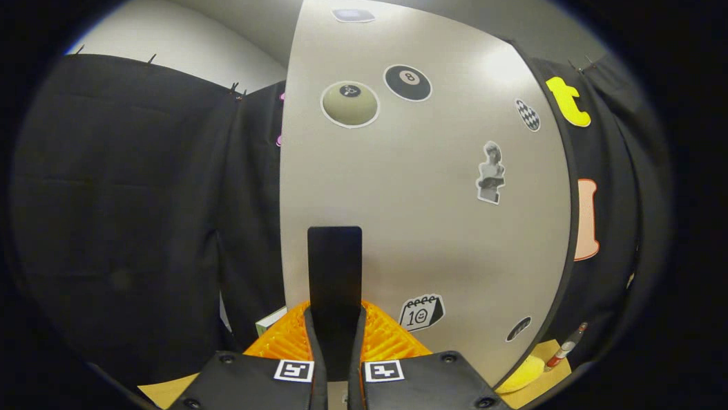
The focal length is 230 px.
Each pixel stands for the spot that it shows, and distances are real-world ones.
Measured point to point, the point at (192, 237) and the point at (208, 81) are 931 millimeters apart.
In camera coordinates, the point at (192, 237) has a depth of 698 millimeters.
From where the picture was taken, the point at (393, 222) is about 175 millimeters away.
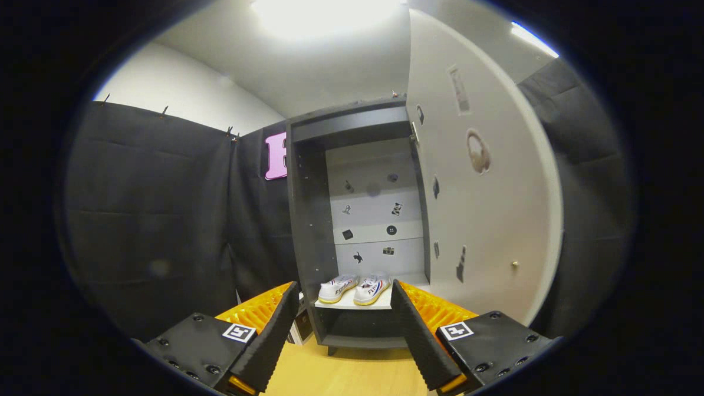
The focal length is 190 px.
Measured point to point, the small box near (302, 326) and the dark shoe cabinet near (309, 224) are 459 millimeters apart.
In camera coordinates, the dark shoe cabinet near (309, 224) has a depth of 547 millimeters.
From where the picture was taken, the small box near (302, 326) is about 544 millimeters away.
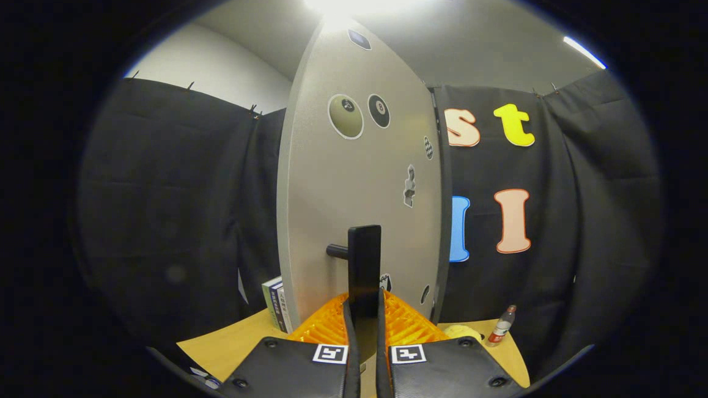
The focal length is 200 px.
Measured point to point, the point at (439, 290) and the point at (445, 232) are 152 millimeters apart.
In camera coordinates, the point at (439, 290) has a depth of 367 millimeters.
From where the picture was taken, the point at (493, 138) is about 693 millimeters away.
